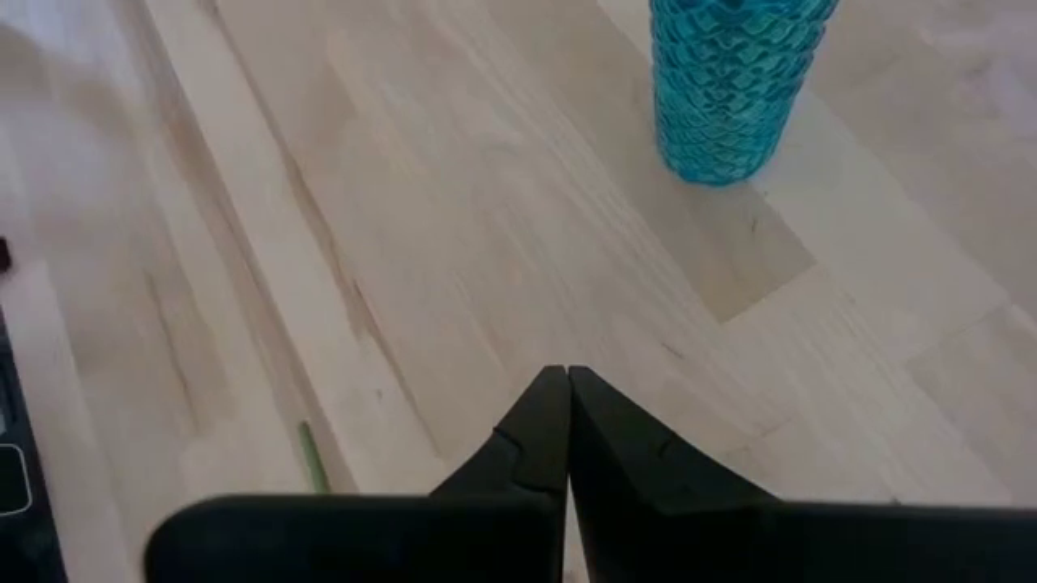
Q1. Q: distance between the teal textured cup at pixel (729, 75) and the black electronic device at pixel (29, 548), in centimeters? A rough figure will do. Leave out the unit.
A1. 42

